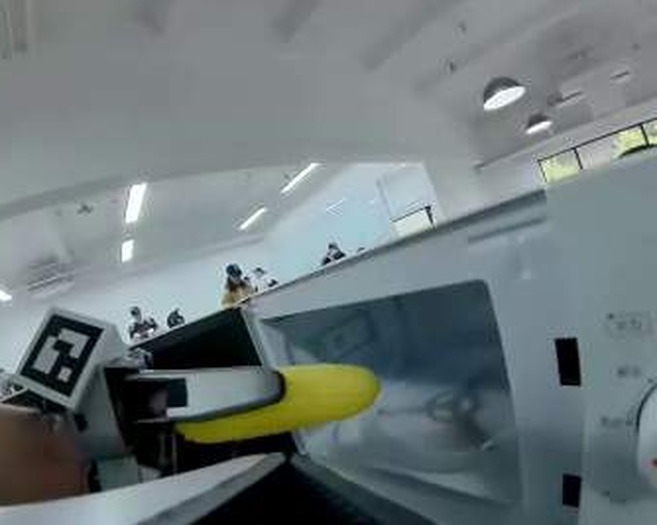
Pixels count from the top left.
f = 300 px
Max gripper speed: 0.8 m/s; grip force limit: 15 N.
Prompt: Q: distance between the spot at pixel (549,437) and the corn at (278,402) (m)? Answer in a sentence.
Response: The distance separating the spot at pixel (549,437) and the corn at (278,402) is roughly 0.16 m.

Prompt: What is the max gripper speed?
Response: 0.8 m/s

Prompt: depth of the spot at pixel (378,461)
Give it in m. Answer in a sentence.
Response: The range from the camera to the spot at pixel (378,461) is 0.28 m.

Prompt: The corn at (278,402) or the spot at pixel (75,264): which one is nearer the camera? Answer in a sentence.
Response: From the camera's viewpoint, the closer of the corn at (278,402) and the spot at pixel (75,264) is the corn at (278,402).

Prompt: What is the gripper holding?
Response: The gripper is holding a yellow object that looks like an ear of corn.

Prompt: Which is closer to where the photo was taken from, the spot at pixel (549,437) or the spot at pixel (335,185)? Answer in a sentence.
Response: Of the two, the spot at pixel (549,437) and the spot at pixel (335,185), the one nearest the camera is the spot at pixel (549,437).

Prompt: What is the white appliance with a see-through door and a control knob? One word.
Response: Microwave

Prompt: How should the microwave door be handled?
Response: Swing it gently, without forcing it.

